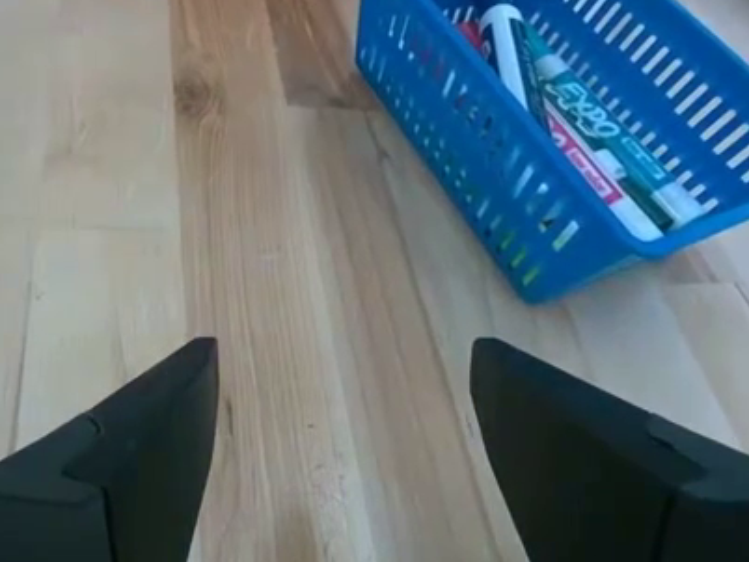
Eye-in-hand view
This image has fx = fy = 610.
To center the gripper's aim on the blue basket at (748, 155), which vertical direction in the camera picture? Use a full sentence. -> Going by the hand-eye camera, the hand must shift toward the blue basket up.
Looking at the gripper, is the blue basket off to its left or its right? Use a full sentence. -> Relative to my fingers, the blue basket is on my right.
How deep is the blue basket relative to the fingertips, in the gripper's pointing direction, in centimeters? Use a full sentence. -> The forward offset of the blue basket from the gripper's fingertips along the gripper's axis is 12.1 centimetres.
